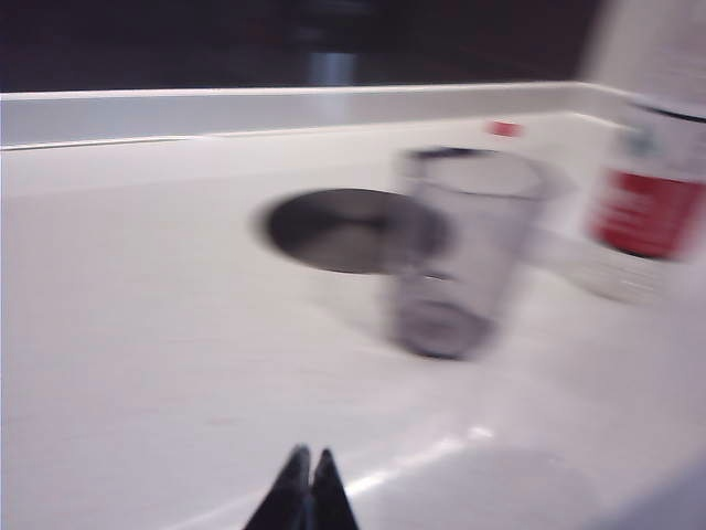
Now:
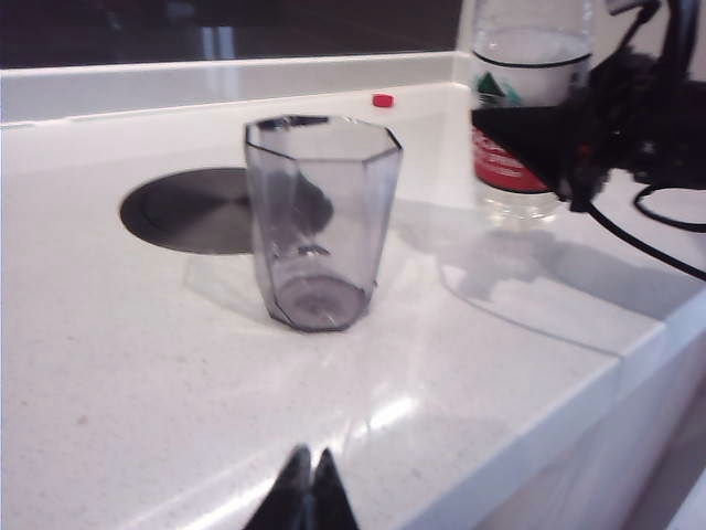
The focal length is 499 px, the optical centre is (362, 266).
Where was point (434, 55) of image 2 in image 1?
[552, 84]
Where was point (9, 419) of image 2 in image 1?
[162, 406]
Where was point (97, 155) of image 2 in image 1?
[233, 170]
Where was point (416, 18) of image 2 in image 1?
[538, 47]
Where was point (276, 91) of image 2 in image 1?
[393, 115]
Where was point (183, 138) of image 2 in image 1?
[307, 158]
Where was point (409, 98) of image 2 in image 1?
[525, 127]
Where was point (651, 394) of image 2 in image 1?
out of view
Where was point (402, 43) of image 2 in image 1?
[521, 72]
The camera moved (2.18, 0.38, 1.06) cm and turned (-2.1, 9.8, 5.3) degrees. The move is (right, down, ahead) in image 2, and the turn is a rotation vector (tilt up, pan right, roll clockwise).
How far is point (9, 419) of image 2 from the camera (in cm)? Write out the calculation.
Same point in image 1: (162, 406)
Lens distortion: small
With the camera's turn undone = (162, 406) rotated by (2.1, -9.8, -5.3) degrees = (72, 421)
Disparity in x = 72 − 9 = 63 px
Pixels from centre = 72 − 362 = -290 px
Depth = (focal length × move right − pixels from centre × move ahead) ÷ disparity = (499 × 2.18 − (-290) × 1.06) ÷ 63 = (1087.82 − (-307.4)) ÷ 63 = 1395.22 ÷ 63 = 22.1 cm
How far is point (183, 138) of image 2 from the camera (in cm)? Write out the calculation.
Same point in image 1: (307, 158)
Lens distortion: small
With the camera's turn undone = (307, 158) rotated by (2.1, -9.8, -5.3) degrees = (206, 144)
Disparity in x = 206 − 183 = 23 px
Pixels from centre = 206 − 362 = -156 px
Depth = (focal length × move right − pixels from centre × move ahead) ÷ disparity = (499 × 2.18 − (-156) × 1.06) ÷ 23 = (1087.82 − (-165.36)) ÷ 23 = 1253.18 ÷ 23 = 54.5 cm
